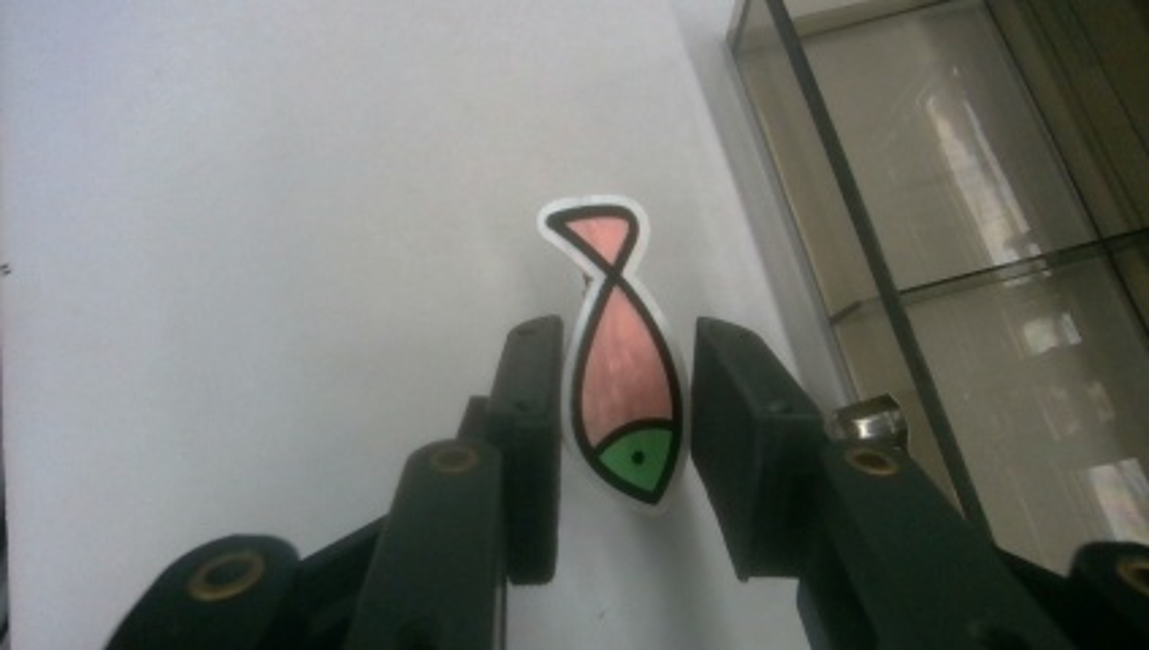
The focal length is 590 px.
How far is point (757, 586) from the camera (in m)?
0.123
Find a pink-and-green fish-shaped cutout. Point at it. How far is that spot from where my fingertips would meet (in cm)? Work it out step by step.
Where the fingertips would meet: pixel (620, 359), depth ≈ 11.2 cm
Pink-and-green fish-shaped cutout: pixel (624, 394), depth ≈ 8.8 cm
Forward = object depth − fingertip depth = 8.8 − 11.2 = -2.4 cm
Right of the fingertips ≈ -0.1 cm
Down from the fingertips ≈ 0.4 cm
Straight-line distance = √(forward² + right² + down²) = √((-2.4)² + (-0.1)² + 0.4²) = 2.4 cm
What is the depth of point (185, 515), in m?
0.129
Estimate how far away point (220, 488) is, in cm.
13.0
